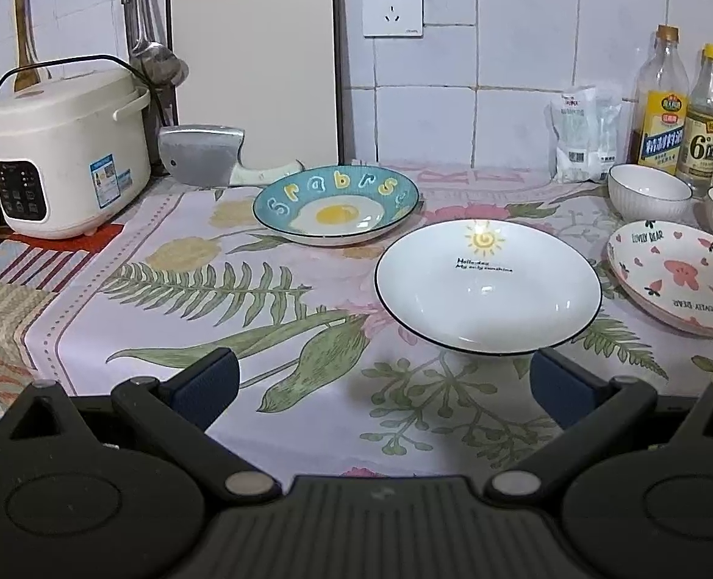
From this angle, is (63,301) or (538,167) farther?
(538,167)

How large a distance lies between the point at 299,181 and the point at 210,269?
193 mm

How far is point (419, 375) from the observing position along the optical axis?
1.151ft

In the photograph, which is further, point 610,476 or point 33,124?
point 33,124

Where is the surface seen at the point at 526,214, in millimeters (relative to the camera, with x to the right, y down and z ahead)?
(217, -94, 549)

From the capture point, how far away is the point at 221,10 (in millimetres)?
564

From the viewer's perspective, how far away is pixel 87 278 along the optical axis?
48.6cm

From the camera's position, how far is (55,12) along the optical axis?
597 mm

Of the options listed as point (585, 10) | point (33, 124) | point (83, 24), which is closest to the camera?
point (33, 124)

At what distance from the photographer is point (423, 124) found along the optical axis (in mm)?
659

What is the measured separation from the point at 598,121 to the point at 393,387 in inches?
20.25

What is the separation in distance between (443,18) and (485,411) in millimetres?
531

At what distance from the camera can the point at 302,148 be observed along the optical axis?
25.61 inches

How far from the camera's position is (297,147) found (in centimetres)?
65.2

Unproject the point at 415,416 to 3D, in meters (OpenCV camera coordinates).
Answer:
(0.043, 0.096, 0.331)

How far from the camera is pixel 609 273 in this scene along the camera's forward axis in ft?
1.425

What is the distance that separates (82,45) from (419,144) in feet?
2.131

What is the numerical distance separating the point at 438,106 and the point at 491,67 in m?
0.103

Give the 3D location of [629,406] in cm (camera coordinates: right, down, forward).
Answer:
(5.5, 2.5, 7.9)

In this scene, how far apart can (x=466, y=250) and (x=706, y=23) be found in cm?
56.7

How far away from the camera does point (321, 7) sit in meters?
0.547

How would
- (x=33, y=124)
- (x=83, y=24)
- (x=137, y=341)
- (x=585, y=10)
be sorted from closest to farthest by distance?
(x=137, y=341)
(x=33, y=124)
(x=585, y=10)
(x=83, y=24)

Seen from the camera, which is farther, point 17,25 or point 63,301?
point 17,25
